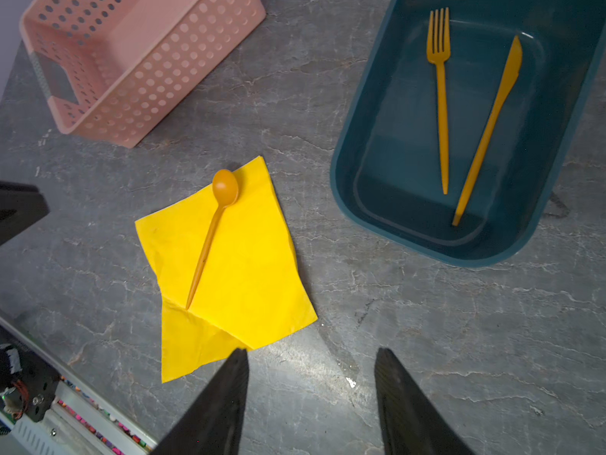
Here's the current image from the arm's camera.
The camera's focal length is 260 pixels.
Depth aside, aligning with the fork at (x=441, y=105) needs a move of 13.9cm right and 6.2cm up.
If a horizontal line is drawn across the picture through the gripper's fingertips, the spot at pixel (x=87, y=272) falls above it.
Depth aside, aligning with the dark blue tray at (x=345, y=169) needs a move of 3.8cm right and 0.9cm up.
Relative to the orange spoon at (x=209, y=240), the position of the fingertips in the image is lower.
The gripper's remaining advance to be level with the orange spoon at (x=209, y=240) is 22.3cm.
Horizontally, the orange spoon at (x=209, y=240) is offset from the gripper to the left.
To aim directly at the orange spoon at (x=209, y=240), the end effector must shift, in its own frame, down.
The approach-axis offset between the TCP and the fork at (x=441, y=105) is 22.4cm.
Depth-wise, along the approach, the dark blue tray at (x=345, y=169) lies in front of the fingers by 18.9cm.
